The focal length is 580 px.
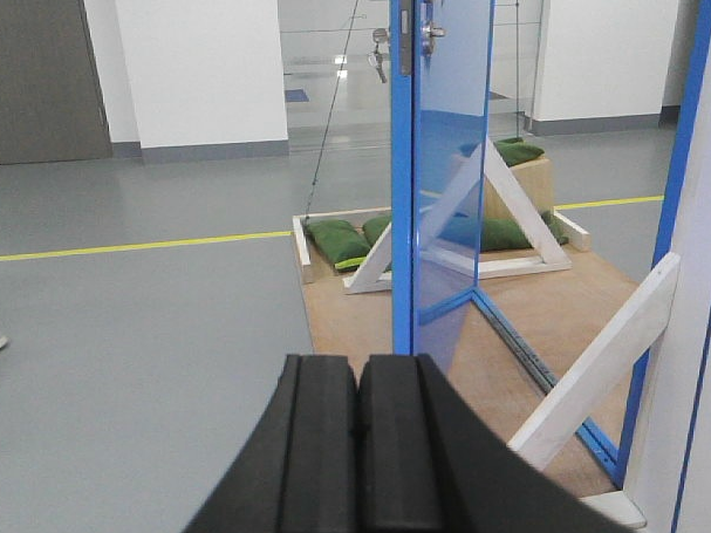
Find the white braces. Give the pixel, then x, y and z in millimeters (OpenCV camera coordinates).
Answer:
(592, 369), at (409, 178, 1014)

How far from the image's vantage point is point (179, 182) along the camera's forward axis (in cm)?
354.9

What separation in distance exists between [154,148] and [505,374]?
3088 millimetres

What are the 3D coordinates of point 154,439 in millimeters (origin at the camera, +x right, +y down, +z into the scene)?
(-511, 440, 1499)

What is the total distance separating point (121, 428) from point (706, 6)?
1556 mm

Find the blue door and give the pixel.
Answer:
[451, 157]

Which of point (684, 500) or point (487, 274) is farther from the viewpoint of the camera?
point (487, 274)

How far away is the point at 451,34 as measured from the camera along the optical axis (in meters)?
1.136

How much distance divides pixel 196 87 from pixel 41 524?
3088mm

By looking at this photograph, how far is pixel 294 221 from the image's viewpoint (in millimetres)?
2631

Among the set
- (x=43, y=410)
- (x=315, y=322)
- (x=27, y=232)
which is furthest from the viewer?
(x=27, y=232)

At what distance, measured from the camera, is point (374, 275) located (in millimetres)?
2122

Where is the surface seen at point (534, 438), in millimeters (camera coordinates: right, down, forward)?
(323, 310, 1061)

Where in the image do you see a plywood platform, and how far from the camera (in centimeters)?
(545, 321), 191.7 centimeters

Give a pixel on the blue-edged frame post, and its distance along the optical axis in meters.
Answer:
(682, 157), 0.940 meters

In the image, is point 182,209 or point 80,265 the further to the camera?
point 182,209

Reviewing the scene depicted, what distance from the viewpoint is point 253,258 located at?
2487 mm

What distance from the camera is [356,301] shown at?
2.086 meters

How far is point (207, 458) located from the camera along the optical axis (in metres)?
1.432

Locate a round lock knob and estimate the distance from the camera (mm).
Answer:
(430,31), 932 mm

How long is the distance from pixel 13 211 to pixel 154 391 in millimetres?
2069

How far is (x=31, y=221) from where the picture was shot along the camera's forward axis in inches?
118.23
